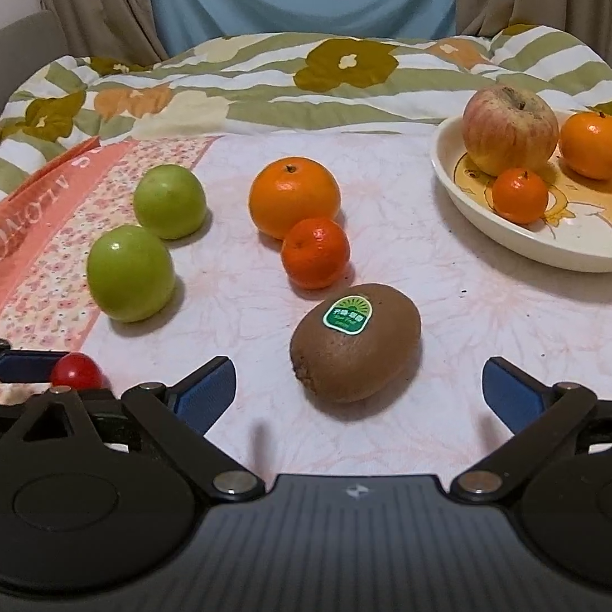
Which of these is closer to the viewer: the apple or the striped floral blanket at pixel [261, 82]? The apple
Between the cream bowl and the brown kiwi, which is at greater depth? The cream bowl
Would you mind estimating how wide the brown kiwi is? About 6.0 centimeters
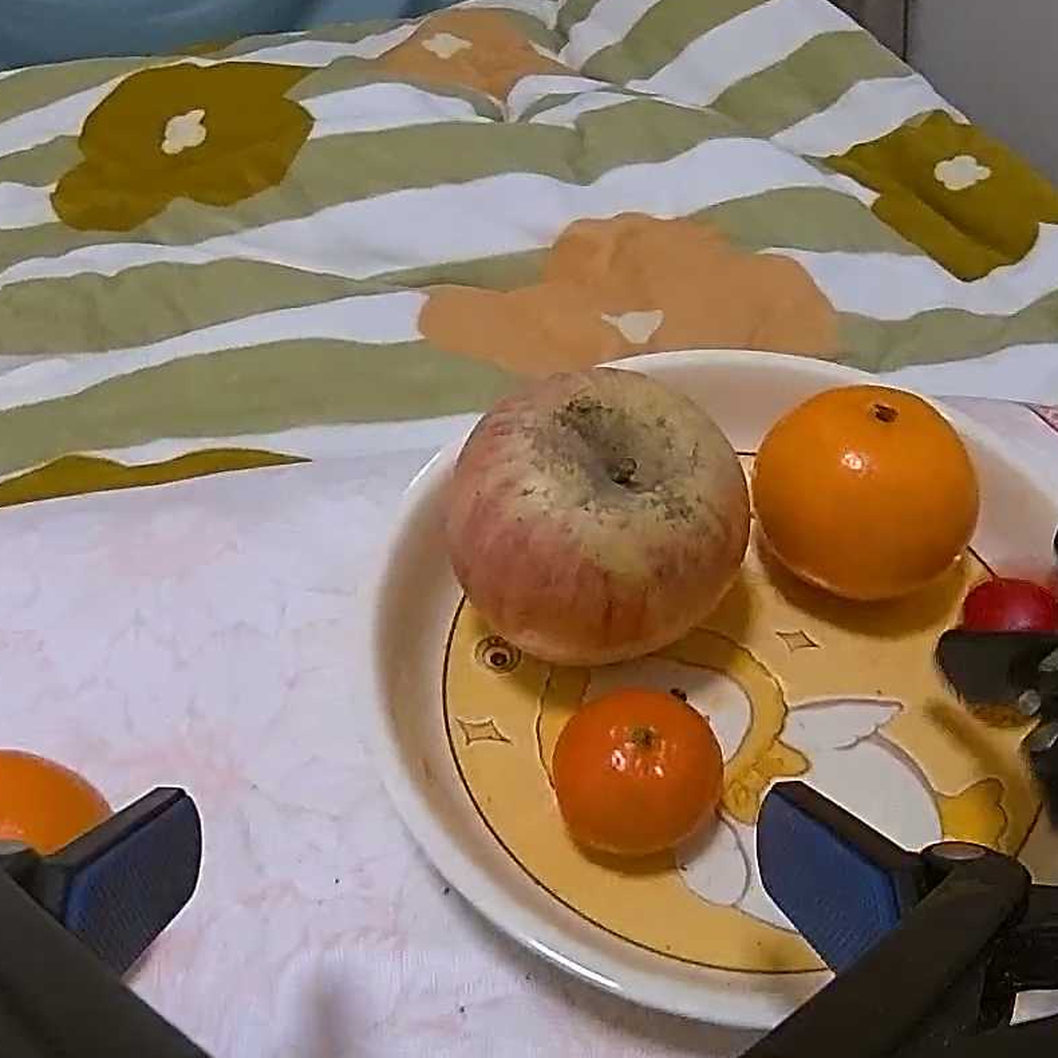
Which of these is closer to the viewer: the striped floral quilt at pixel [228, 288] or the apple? The apple
